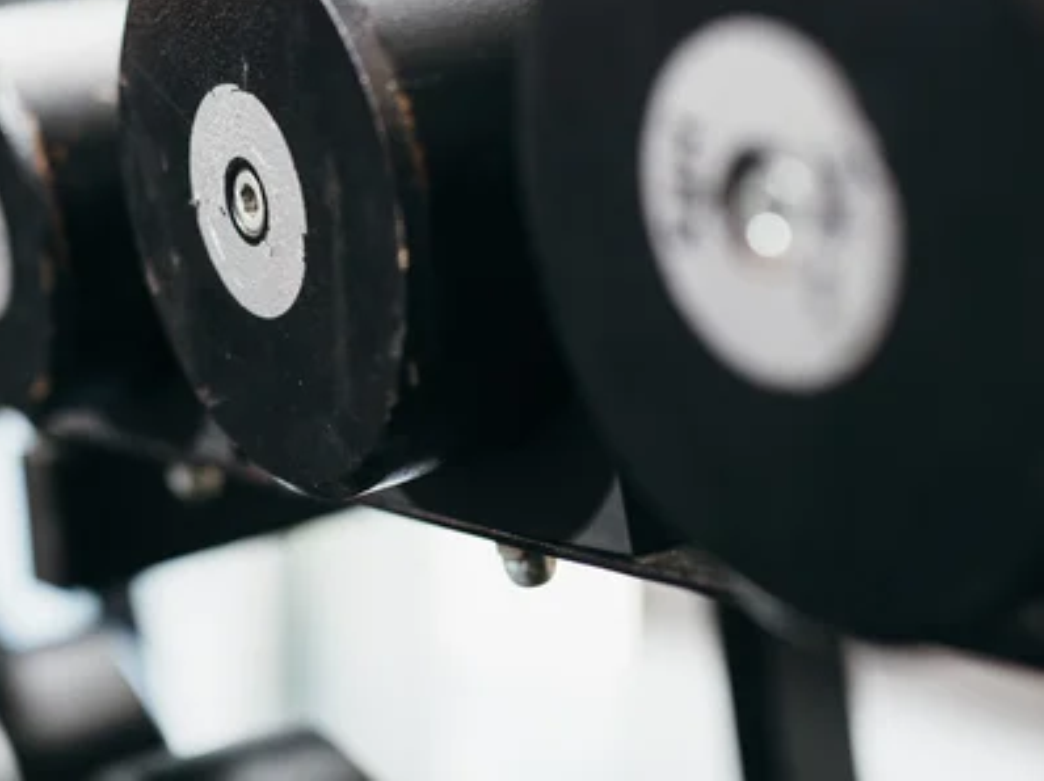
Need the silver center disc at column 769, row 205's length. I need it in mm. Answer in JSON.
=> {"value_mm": 65}
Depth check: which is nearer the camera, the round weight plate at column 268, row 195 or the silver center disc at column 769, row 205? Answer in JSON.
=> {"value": "silver center disc"}
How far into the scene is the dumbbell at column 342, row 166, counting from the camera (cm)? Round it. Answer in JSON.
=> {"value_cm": 52}
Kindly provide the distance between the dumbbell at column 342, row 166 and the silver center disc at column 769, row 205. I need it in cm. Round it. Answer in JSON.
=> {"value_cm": 12}
